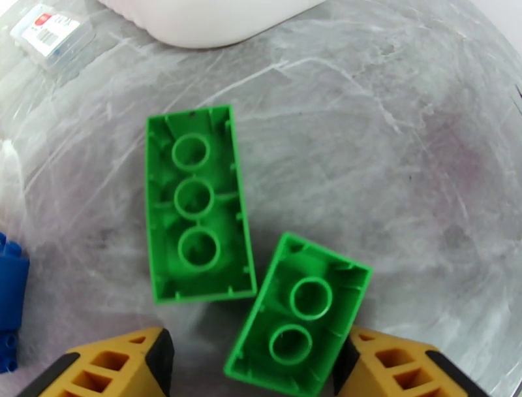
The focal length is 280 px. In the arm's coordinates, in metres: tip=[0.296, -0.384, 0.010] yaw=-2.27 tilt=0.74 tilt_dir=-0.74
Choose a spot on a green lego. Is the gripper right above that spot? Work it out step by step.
Green lego: pixel (199, 250)
Spot straight below the gripper: (260, 339)
Error right in the image ≈ -0.020 m
Error up in the image ≈ 0.032 m
Image right, in the arm's axes = (cos(yaw), sin(yaw)) = (cos(-2.27), sin(-2.27)) = (-0.644, -0.765)
Image up, in the arm's axes = (-sin(yaw), cos(yaw)) = (0.765, -0.644)
Move = error right × image right + error up × image up = -0.020 × (-0.644, -0.765) + 0.032 × (0.765, -0.644) = (0.037, -0.005) m
New position = tip + move = (0.296, -0.384) + (0.037, -0.005) = (0.333, -0.389) m
Distance to move = √(0.037² + (-0.005)²) = 0.037 m
Lined up (within 0.02 m)? 0.037 ≥ 0.02, so no
